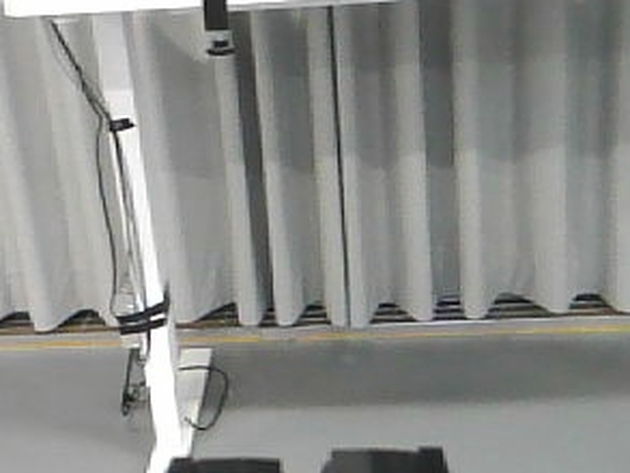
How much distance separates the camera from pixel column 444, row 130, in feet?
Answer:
7 feet
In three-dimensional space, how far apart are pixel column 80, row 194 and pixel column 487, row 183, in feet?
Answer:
3 feet
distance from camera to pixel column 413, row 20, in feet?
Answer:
6 feet
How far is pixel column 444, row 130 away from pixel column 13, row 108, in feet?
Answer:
3 feet
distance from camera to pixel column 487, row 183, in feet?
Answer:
7 feet
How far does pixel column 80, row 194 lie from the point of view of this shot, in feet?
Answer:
7 feet
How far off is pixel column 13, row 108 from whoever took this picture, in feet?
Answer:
7 feet
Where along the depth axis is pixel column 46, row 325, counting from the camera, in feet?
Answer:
7 feet
